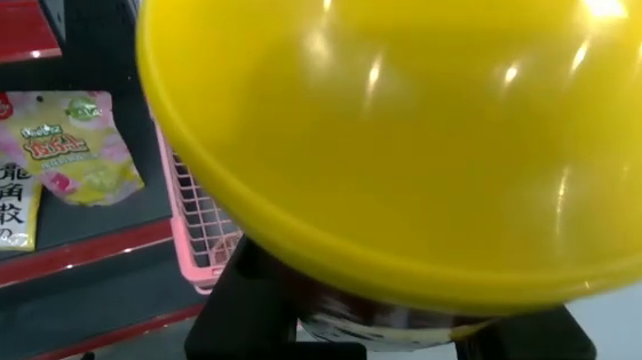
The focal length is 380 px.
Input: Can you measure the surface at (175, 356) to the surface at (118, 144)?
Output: 66.5 cm
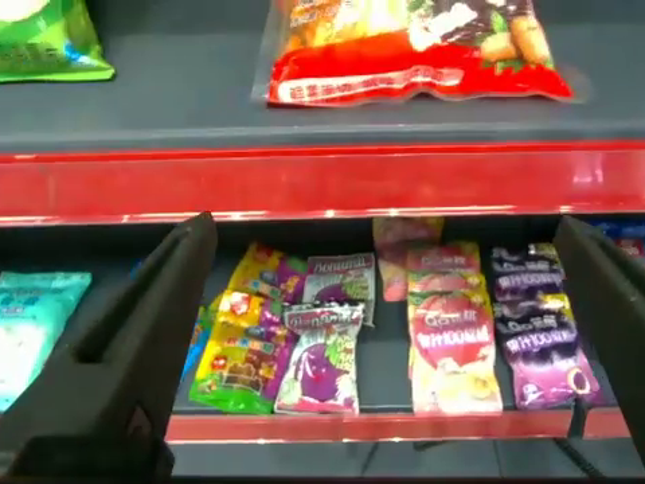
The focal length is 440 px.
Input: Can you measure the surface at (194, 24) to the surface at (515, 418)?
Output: 55.1 cm
